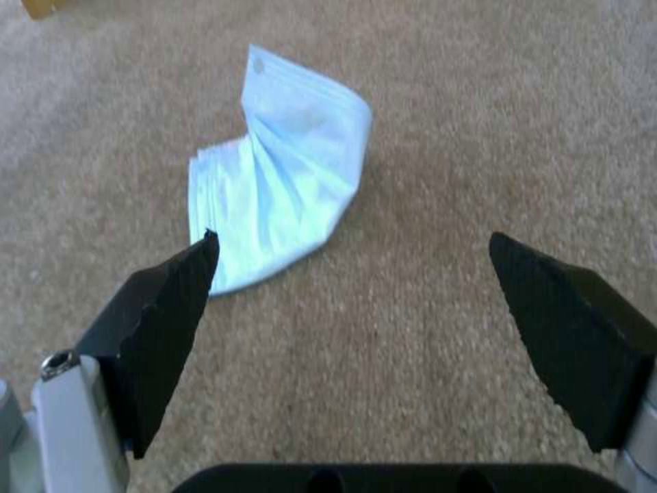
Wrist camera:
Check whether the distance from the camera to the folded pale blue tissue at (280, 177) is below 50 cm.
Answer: yes
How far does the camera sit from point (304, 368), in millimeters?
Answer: about 159 mm
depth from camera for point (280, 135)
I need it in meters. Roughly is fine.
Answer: about 0.20 m
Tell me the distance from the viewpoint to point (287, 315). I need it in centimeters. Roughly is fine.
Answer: about 18 cm
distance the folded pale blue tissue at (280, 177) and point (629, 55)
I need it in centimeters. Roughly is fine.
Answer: about 28 cm
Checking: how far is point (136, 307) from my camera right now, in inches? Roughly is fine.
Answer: about 3 in
